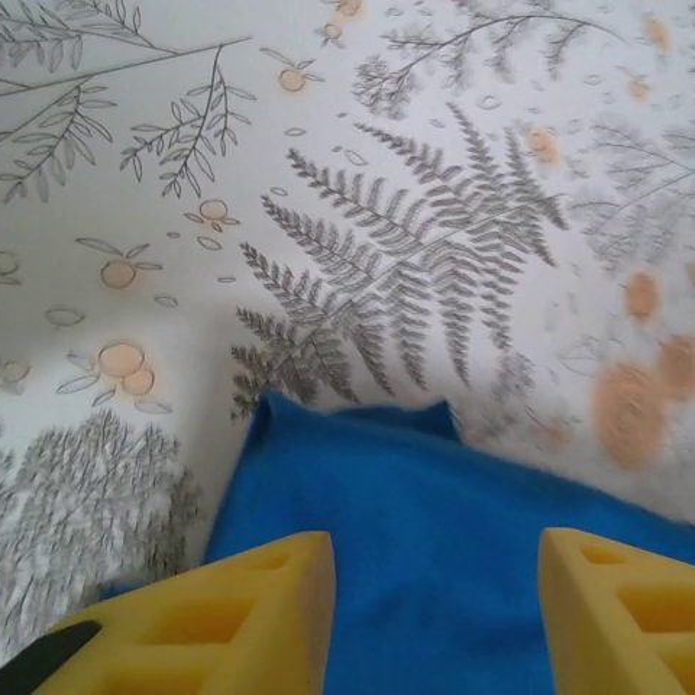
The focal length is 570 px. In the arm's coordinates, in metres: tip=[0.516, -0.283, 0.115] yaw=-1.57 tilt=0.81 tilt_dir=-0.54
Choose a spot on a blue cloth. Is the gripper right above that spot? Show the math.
Blue cloth: at (416, 517)
Spot straight below the gripper: (304, 520)
Offset right in the image ≈ 0.035 m
Offset up in the image ≈ 0.000 m
Image right, in the arm's axes = (cos(yaw), sin(yaw)) = (cos(-1.57), sin(-1.57)) = (0.001, -1.000)
Image up, in the arm's axes = (-sin(yaw), cos(yaw)) = (1.000, 0.001)
Move = offset right * image right + offset up * image up = 0.035 * (0.001, -1.000) + 0.000 * (1.000, 0.001) = (0.000, -0.035) m
New position = tip + move = (0.516, -0.283) + (0.000, -0.035) = (0.516, -0.318) m
Distance to move = sqrt(0.000^2 + (-0.035)^2) = 0.035 m
Lined up (within 0.02 m)? 0.035 >= 0.02, so no
